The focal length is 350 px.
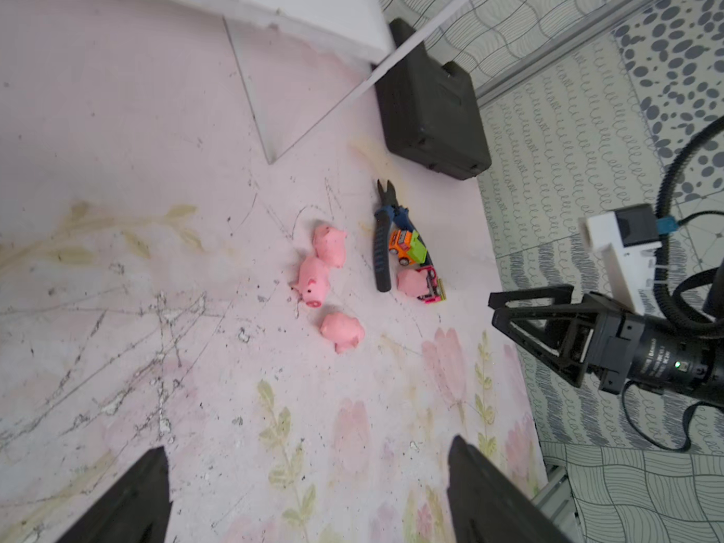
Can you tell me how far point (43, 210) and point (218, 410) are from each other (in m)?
0.182

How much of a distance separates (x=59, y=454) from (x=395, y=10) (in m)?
0.683

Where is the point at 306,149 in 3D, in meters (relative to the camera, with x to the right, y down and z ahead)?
(-0.069, -0.136, 0.411)

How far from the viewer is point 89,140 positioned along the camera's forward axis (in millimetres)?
236

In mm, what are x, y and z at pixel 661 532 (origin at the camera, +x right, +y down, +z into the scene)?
(474, 394, 647)

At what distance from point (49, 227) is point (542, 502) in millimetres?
750

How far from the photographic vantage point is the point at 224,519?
0.249m

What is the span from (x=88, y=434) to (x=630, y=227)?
43.6cm

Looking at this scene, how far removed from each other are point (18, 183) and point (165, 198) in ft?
0.308

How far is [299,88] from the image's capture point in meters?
0.429

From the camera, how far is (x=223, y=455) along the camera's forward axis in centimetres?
25.8

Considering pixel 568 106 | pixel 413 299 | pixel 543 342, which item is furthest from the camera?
pixel 568 106

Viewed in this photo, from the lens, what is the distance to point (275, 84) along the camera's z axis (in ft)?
1.309

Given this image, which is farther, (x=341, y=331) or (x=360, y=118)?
(x=360, y=118)

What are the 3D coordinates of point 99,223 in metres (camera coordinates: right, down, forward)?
(-0.191, -0.033, 0.229)

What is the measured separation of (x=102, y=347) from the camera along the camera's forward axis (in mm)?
214

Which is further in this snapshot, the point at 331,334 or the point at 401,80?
the point at 401,80

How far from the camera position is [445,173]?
0.648 meters

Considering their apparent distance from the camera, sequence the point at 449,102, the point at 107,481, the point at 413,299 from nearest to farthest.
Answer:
the point at 107,481 < the point at 413,299 < the point at 449,102

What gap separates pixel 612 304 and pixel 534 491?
0.424 m

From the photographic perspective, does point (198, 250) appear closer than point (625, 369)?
Yes

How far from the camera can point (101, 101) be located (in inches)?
9.78

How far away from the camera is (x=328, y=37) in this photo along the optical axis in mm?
214
